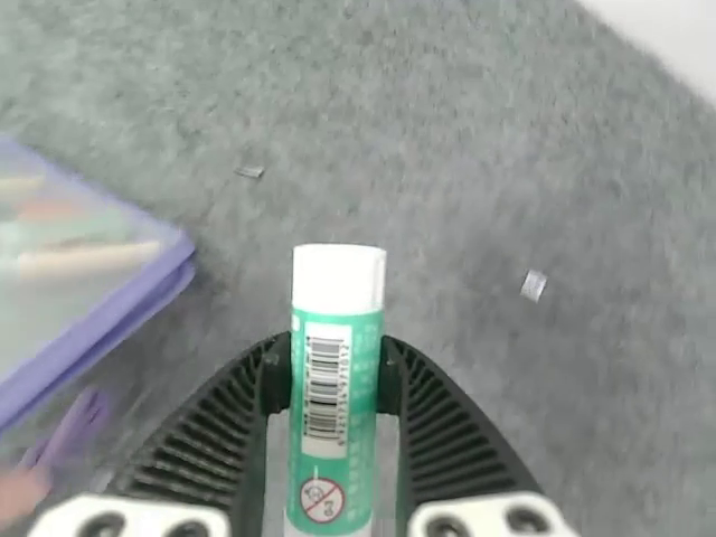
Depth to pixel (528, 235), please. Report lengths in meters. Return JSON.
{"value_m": 0.322}
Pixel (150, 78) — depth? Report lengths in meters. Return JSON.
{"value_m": 0.309}
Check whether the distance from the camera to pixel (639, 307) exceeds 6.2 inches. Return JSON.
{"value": true}
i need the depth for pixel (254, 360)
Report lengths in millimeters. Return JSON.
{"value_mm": 122}
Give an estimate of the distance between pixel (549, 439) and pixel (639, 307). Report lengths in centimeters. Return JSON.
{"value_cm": 10.2}
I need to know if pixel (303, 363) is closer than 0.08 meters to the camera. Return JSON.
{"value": false}
